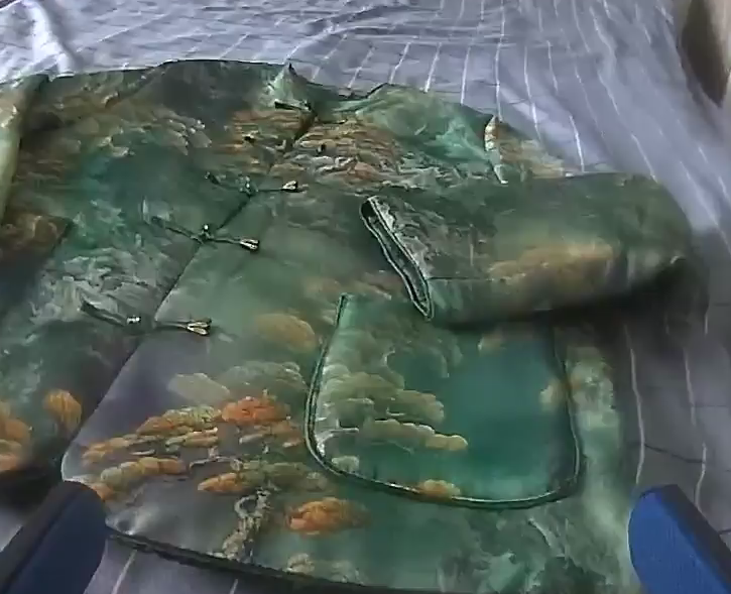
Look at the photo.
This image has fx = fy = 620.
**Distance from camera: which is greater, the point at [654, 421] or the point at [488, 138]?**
the point at [488, 138]

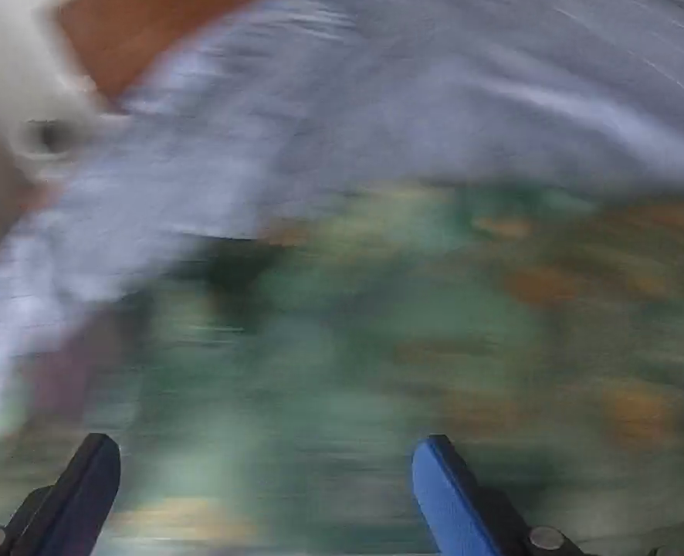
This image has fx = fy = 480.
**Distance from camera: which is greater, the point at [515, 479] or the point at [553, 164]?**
the point at [553, 164]

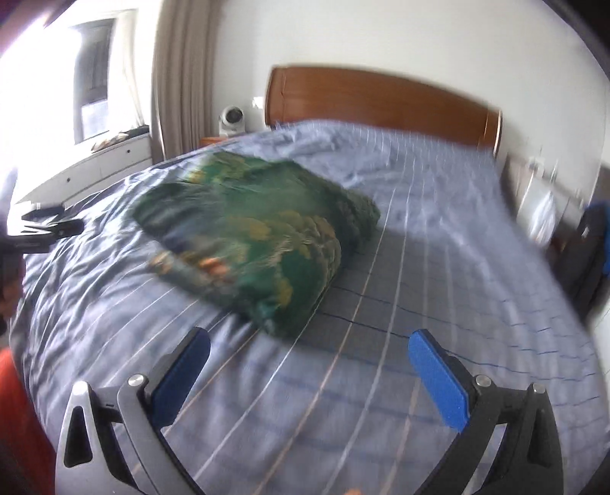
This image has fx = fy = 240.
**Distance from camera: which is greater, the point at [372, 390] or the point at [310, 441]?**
the point at [372, 390]

